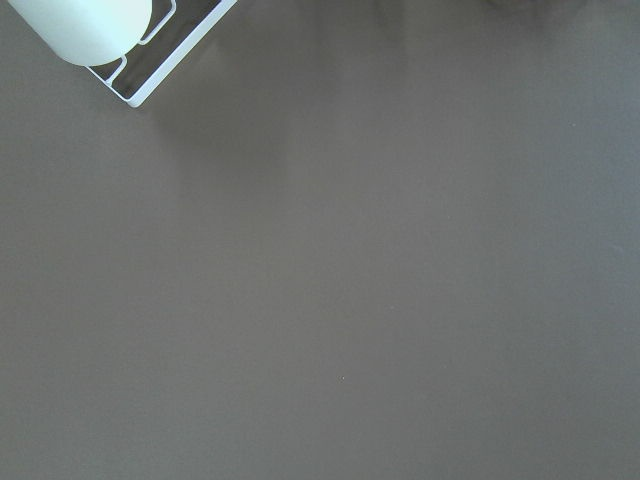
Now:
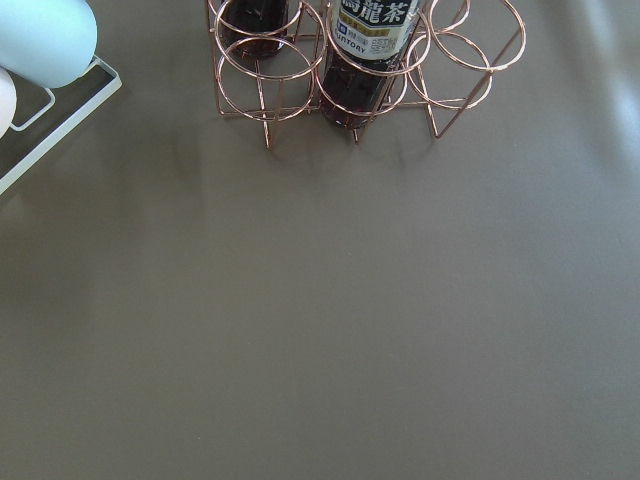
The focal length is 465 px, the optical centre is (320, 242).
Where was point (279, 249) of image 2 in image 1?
[490, 114]
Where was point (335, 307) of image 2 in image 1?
[552, 185]
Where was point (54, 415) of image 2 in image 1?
[253, 267]
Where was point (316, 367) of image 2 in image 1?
[524, 249]
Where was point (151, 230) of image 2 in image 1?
[348, 85]
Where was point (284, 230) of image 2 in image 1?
[497, 92]
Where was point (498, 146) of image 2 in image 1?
out of view
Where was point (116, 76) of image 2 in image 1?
out of view
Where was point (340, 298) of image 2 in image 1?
[559, 175]
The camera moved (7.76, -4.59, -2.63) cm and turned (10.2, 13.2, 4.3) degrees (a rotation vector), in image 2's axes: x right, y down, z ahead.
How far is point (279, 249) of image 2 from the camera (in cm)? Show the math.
Same point in image 1: (490, 114)
Lens distortion: small
Corrected for the turn = (490, 114) rotated by (-10.2, -13.2, -4.3) degrees = (366, 197)
Disparity in x = 366 - 279 = 87 px
Pixels from centre = 366 - 320 = 46 px
Depth = (focal length · move right - pixels from centre · move ahead) / disparity = (465 · 7.76 - 46 · (-2.63)) / 87 = (3608.4 - (-120.98)) / 87 = 3729.38 / 87 = 42.9 cm
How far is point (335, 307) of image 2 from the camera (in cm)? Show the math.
Same point in image 1: (552, 185)
Lens distortion: small
Corrected for the turn = (552, 185) rotated by (-10.2, -13.2, -4.3) degrees = (427, 258)
Disparity in x = 427 - 335 = 92 px
Pixels from centre = 427 - 320 = 107 px
Depth = (focal length · move right - pixels from centre · move ahead) / disparity = (465 · 7.76 - 107 · (-2.63)) / 92 = (3608.4 - (-281.41)) / 92 = 3889.81 / 92 = 42.3 cm
